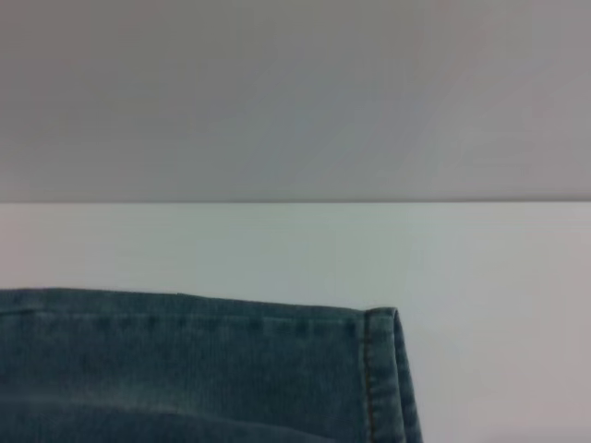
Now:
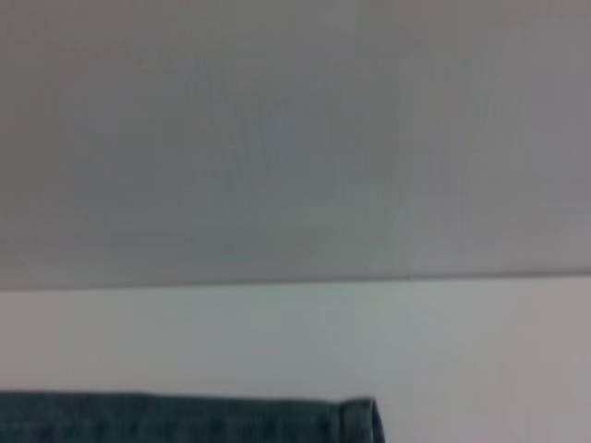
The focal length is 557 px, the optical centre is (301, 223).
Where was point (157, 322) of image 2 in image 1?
[200, 237]
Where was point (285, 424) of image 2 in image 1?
[316, 324]
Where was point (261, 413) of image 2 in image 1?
[295, 315]
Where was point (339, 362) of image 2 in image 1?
[364, 277]
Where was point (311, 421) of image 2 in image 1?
[339, 323]
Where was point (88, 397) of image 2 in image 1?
[140, 295]
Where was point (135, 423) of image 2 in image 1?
[183, 318]
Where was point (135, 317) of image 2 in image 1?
[180, 232]
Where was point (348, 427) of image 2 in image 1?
[372, 329]
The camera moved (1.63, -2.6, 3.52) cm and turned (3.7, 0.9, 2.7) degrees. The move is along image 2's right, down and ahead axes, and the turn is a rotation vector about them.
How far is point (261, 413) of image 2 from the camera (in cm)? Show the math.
In image 1: (295, 315)
Lens distortion: small
With the camera's turn undone = (295, 315) rotated by (-3.7, -0.9, -2.7) degrees = (291, 353)
Disparity in y = 353 - 413 = -60 px
Pixels from centre = 353 - 223 = 130 px
Depth = (focal length * move down - pixels from centre * move ahead) / disparity = (557 * (-2.6) - 130 * 3.52) / (-60) = (-1448.2 - 457.6) / (-60) = -1905.8 / (-60) = 31.8 cm
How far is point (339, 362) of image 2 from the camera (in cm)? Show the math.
In image 1: (364, 277)
Lens distortion: small
With the camera's turn undone = (364, 277) rotated by (-3.7, -0.9, -2.7) degrees = (359, 311)
Disparity in y = 311 - 362 = -51 px
Pixels from centre = 311 - 223 = 88 px
Depth = (focal length * move down - pixels from centre * move ahead) / disparity = (557 * (-2.6) - 88 * 3.52) / (-51) = (-1448.2 - 309.76) / (-51) = -1757.96 / (-51) = 34.5 cm
